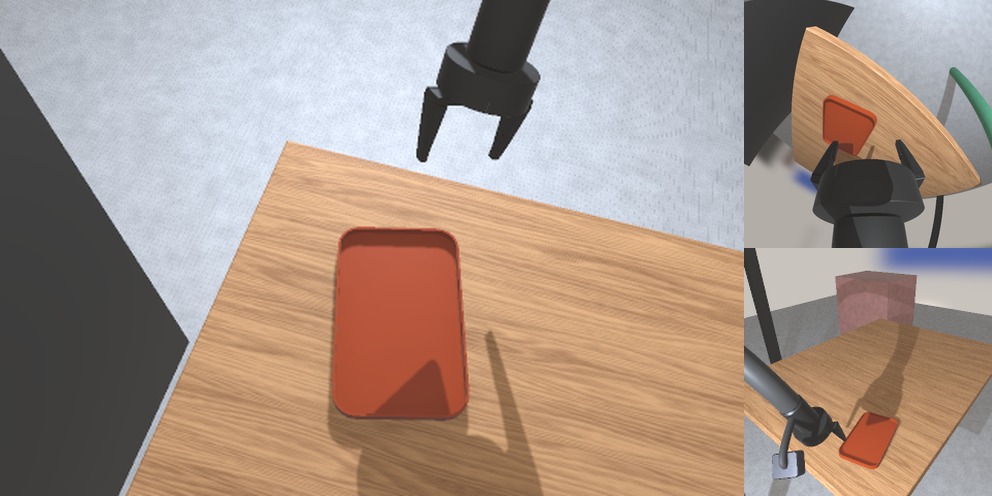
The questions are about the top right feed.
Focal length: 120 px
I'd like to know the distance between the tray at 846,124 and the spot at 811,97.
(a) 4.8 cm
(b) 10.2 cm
b
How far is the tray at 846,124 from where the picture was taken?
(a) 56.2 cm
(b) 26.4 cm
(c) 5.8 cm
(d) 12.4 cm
b
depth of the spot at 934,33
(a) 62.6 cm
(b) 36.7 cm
a
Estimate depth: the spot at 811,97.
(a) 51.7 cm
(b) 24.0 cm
b
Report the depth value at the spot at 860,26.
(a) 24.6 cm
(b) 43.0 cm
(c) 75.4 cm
c
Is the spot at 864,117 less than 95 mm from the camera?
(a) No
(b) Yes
a
